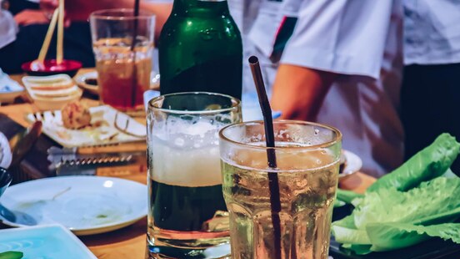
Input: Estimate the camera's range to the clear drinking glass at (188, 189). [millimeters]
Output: approx. 891 mm
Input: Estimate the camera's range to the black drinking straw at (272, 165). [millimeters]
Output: approx. 811 mm
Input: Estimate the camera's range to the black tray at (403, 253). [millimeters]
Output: approx. 922 mm
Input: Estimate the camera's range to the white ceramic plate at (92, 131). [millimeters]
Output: approx. 1277 mm
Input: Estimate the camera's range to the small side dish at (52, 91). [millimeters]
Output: approx. 1416 mm
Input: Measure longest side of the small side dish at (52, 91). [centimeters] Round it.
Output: approx. 8 cm
